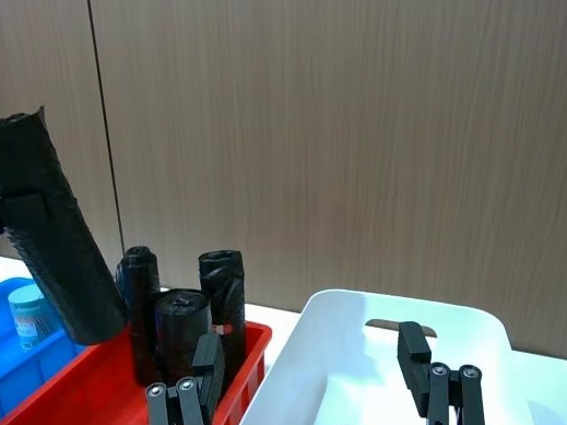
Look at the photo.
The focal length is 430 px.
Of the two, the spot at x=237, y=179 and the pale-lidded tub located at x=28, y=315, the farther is the spot at x=237, y=179.
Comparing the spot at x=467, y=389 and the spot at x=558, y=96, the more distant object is the spot at x=558, y=96.
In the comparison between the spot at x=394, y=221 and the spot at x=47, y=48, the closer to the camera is the spot at x=394, y=221.
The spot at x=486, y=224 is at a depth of 50.8 centimetres.
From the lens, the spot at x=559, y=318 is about 50.8 centimetres away.
